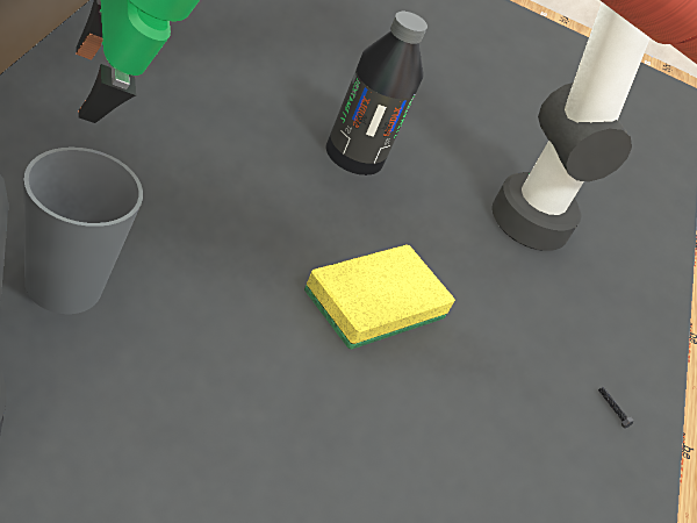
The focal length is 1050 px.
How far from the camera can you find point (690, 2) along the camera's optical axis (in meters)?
0.524

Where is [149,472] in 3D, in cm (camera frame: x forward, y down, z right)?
(70.0, 14.0, -13.2)

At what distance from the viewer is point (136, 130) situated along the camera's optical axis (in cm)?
94.8

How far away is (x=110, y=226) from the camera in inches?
27.85

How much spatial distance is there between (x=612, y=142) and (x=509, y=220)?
4.94 inches

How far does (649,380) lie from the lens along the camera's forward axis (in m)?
0.934

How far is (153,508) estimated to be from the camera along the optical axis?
2.236 ft

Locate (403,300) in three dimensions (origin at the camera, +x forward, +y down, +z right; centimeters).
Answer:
(86.6, 3.2, 4.5)

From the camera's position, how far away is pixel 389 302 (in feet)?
2.816

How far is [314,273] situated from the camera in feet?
2.807

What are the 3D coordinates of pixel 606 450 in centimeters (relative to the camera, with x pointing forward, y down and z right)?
(85.4, 15.3, 21.0)

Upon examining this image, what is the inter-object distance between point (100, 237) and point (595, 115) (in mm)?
452

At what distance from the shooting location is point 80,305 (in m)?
0.769

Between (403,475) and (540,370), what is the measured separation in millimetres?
190

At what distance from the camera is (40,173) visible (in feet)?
2.420

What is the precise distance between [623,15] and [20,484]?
0.455 meters
